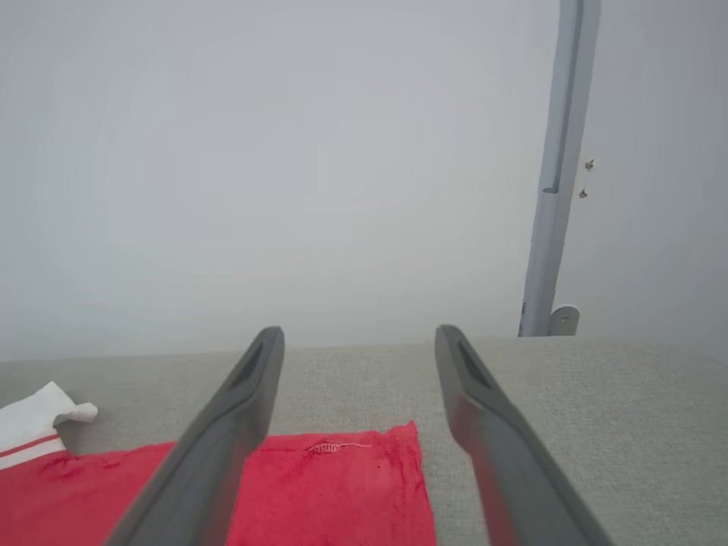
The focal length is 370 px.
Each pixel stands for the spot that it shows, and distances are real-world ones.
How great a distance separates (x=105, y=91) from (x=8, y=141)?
6.46 inches

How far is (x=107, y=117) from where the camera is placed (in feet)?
1.463

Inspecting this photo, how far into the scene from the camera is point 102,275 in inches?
21.91

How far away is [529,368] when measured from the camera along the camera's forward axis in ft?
1.183

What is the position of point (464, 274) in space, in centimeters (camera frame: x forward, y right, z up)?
(56.1, 14.8, -0.2)

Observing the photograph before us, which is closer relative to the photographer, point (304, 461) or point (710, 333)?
point (304, 461)

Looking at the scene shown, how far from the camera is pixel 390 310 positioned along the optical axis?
1.931 ft

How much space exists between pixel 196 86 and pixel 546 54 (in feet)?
1.326

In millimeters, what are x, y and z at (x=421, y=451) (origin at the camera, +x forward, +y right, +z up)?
(277, 42, -132)

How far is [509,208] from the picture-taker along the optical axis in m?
0.512

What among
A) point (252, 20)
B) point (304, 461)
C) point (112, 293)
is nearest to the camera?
point (304, 461)

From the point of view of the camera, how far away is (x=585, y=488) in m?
0.247

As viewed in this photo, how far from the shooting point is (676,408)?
30.4cm

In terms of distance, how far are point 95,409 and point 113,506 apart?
0.377 feet

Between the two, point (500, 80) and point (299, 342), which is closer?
point (500, 80)

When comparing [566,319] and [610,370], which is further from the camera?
[566,319]

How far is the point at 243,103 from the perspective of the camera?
0.442 meters

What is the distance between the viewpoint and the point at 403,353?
1.295 ft

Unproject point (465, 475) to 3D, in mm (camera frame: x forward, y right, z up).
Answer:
(262, 70, -141)

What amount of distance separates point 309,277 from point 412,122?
0.851 feet

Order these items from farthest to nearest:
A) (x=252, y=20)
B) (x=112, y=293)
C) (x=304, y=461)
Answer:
(x=112, y=293), (x=252, y=20), (x=304, y=461)

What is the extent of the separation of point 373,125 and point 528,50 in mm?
189

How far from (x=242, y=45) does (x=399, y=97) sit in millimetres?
187
